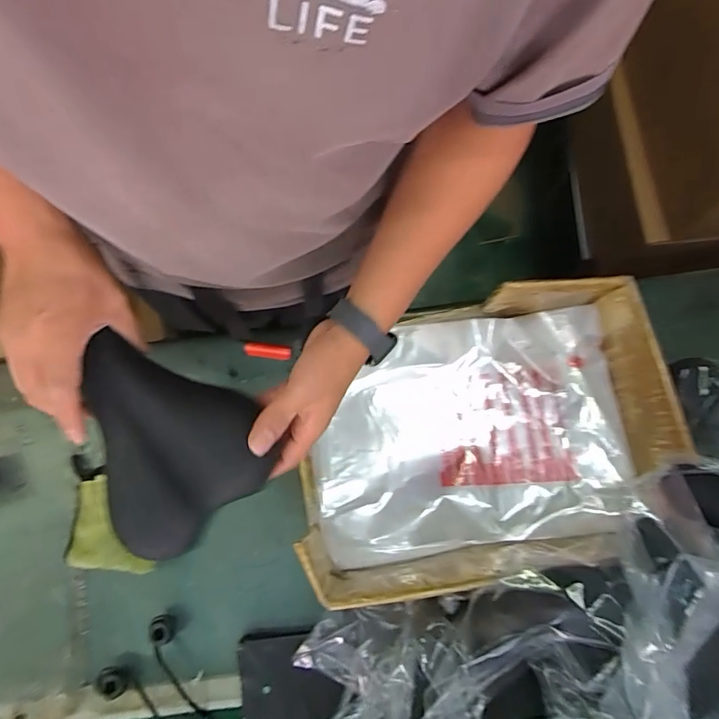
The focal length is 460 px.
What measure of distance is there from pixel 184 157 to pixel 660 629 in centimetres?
44.5

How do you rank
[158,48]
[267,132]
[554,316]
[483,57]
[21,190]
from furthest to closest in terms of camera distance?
[554,316] → [21,190] → [267,132] → [483,57] → [158,48]

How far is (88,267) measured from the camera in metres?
0.381

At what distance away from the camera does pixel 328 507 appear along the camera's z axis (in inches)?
23.92

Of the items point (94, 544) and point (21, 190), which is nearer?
point (21, 190)

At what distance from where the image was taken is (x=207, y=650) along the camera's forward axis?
0.653m

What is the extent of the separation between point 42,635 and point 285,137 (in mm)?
765

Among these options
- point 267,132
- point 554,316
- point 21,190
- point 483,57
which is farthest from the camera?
point 554,316

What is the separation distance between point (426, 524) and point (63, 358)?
0.457 metres

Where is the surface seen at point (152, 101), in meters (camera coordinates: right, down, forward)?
(-0.099, -0.123, 0.219)

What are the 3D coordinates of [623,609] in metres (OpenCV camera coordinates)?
(0.203, 0.193, 0.352)

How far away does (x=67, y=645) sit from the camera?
0.645 meters

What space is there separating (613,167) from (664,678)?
3.108ft

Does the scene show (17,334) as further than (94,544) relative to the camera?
No

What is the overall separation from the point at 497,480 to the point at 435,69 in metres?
0.514

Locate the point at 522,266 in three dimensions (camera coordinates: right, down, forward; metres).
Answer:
(0.532, -0.305, 1.496)

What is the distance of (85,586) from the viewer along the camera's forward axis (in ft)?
2.189

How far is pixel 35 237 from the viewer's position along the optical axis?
362mm

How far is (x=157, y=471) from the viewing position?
0.379m

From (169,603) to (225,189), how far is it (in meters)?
0.635

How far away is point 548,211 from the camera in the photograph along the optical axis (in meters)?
1.410

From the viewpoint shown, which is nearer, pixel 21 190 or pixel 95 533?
pixel 21 190

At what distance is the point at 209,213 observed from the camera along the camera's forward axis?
0.306 m
